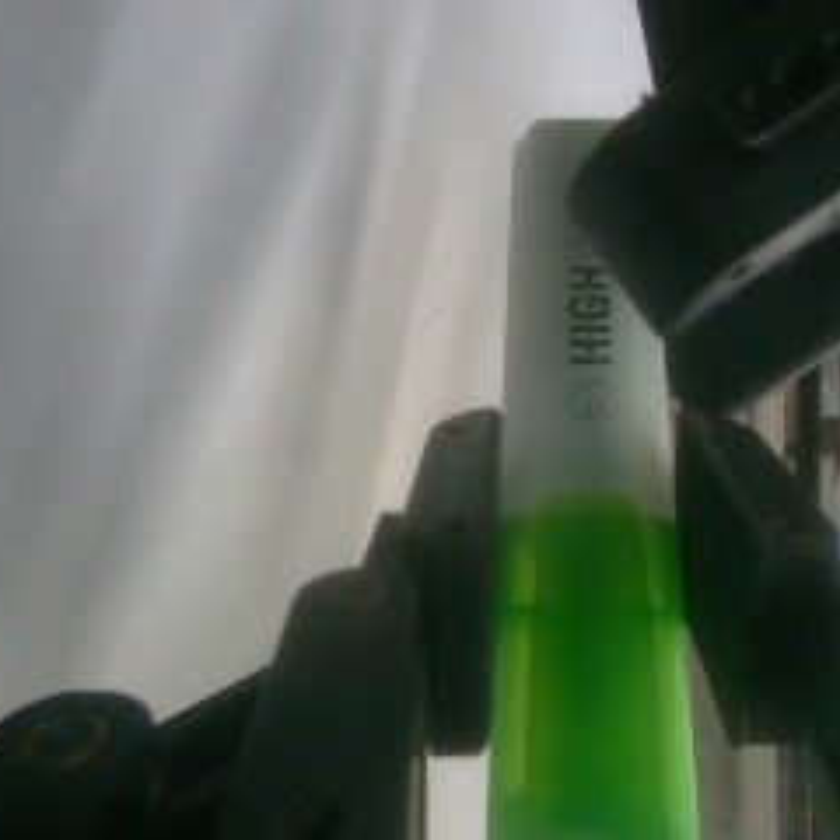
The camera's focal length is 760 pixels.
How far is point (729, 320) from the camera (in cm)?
14.4
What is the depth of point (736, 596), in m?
0.073
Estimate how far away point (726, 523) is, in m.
0.076
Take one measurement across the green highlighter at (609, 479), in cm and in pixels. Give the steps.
Real span ~ 1.9 cm
Opposite edges: (502, 479), (670, 479)
Span in the image = 670 - 502 = 168 px
